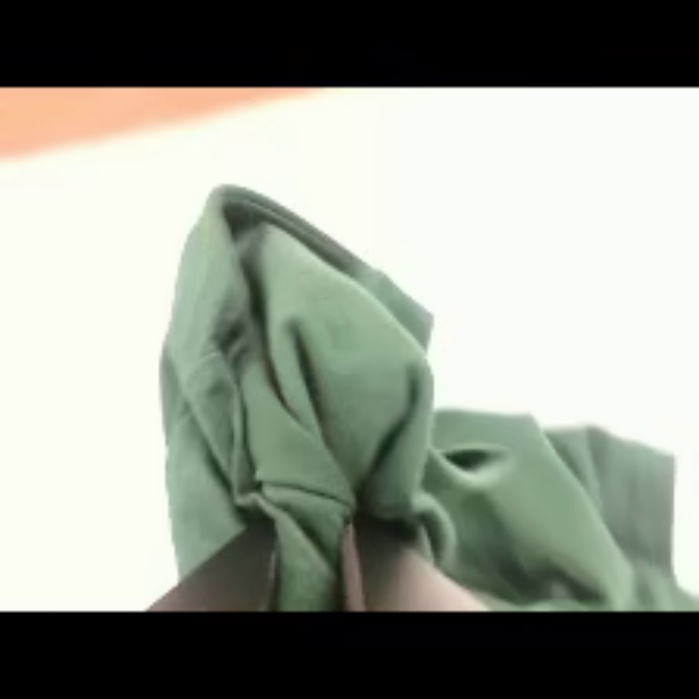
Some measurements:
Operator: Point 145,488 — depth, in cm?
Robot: 39.3 cm.
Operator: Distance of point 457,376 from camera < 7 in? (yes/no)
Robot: No.
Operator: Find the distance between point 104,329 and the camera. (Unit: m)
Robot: 0.402 m.
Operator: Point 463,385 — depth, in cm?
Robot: 36.8 cm.
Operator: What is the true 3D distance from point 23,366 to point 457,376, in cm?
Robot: 24.3 cm.
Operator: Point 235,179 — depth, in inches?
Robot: 16.0 in.
